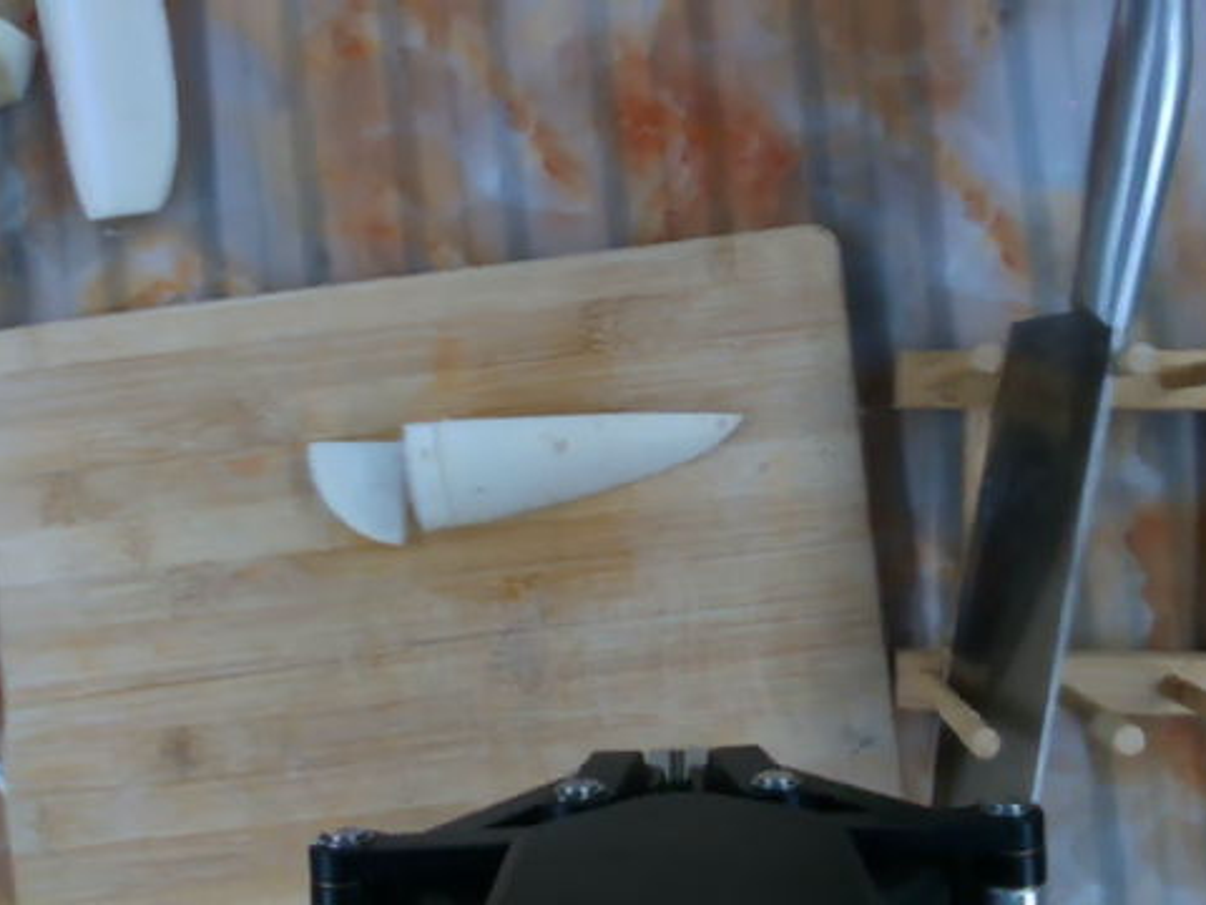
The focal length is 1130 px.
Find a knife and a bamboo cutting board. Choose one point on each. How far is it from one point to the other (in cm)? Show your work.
Knife: at (1048, 411), depth ~ 37.4 cm
Bamboo cutting board: at (285, 680), depth ~ 42.9 cm
Difference in the image plane ~ 28.8 cm
Depth difference = 42.9 - 37.4 = 5.5 cm
Total distance = sqrt(difference in the image plane**2 + depth difference**2) = sqrt(28.8**2 + 5.5**2) = 29.3 cm
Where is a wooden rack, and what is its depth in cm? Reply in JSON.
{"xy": [938, 378], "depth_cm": 42.2}
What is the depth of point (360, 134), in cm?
44.9
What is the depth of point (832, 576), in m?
0.422
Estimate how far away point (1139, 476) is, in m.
0.436
